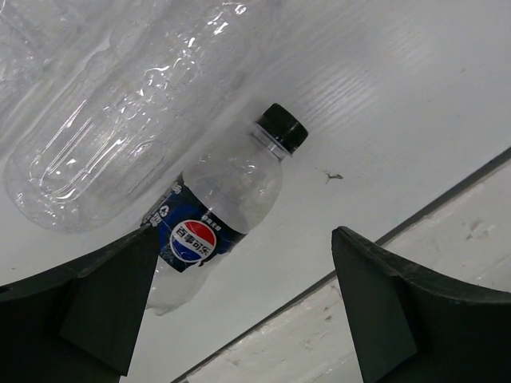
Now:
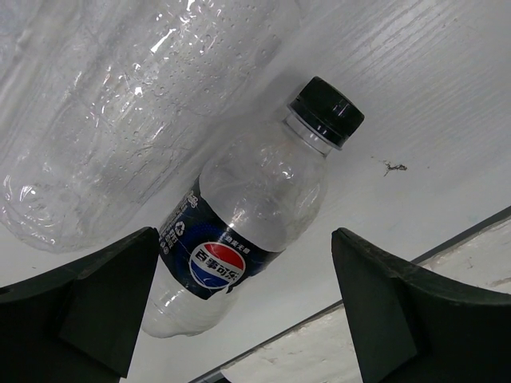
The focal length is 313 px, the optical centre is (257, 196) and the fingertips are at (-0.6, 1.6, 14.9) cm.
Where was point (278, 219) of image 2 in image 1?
[244, 203]
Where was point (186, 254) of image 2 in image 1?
[168, 231]
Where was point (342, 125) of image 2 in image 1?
[293, 137]
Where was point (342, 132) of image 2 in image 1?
[293, 143]
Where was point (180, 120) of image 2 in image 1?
[176, 123]
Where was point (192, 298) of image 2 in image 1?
[169, 271]
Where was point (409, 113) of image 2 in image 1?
[342, 135]
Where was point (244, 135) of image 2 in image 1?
[221, 140]
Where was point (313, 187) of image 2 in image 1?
[271, 181]
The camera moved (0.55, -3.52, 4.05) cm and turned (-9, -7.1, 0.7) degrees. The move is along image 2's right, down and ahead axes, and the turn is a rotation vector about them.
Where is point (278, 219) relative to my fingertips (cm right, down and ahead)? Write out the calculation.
Same point in image 1: (244, 203)
Lens distortion: small
Corrected for the turn = (244, 203) rotated by (9, 7.1, -0.7) degrees = (283, 153)
Parallax in y = 153 - 219 = -66 px
Pixels from centre = 153 - 196 = -43 px
Depth = (focal length × move down - pixels from centre × move ahead) / parallax = (313 × (-3.52) - (-43) × 4.05) / (-66) = (-1101.76 - (-174.15)) / (-66) = -927.61 / (-66) = 14.1 cm
Right of the camera = (x - centre x) × depth / focal length = (278 - 257) × 14.1 / 313 = 0.9 cm
Down from the camera = (y - centre y) × depth / focal length = (219 - 196) × 14.1 / 313 = 1.0 cm
Offset = (right, down, depth) - fingertips = (0.9, 1.0, 14.1) - (-0.6, 1.6, 14.9) = (1.5, -0.6, -0.8) cm
Is that point where the fingertips would close? maybe
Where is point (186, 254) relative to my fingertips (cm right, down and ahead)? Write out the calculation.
Same point in image 1: (168, 231)
Lens distortion: small
Corrected for the turn = (168, 231) rotated by (9, 7.1, -0.7) degrees = (209, 182)
Parallax in y = 182 - 254 = -72 px
Pixels from centre = 182 - 196 = -14 px
Depth = (focal length × move down - pixels from centre × move ahead) / parallax = (313 × (-3.52) - (-14) × 4.05) / (-72) = (-1101.76 - (-56.7)) / (-72) = -1045.06 / (-72) = 14.5 cm
Right of the camera = (x - centre x) × depth / focal length = (186 - 257) × 14.5 / 313 = -3.3 cm
Down from the camera = (y - centre y) × depth / focal length = (254 - 196) × 14.5 / 313 = 2.7 cm
Offset = (right, down, depth) - fingertips = (-3.3, 2.7, 14.5) - (-0.6, 1.6, 14.9) = (-2.7, 1.1, -0.4) cm
Is that point where the fingertips would close? maybe
